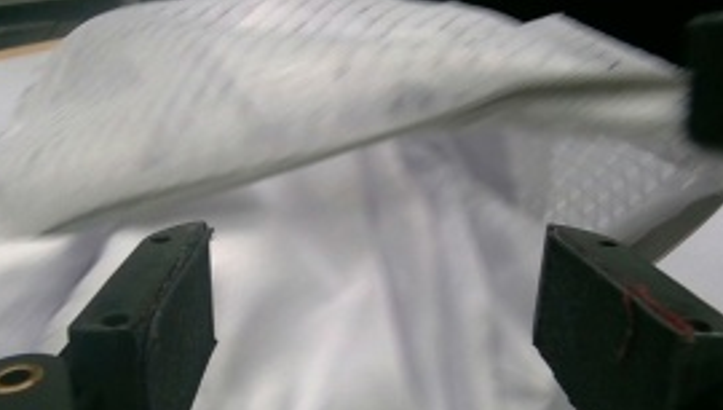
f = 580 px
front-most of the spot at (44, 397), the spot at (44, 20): The spot at (44, 397)
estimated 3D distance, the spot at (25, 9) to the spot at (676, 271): 163 cm
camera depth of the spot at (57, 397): 6 cm
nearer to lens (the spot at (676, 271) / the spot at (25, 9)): The spot at (676, 271)
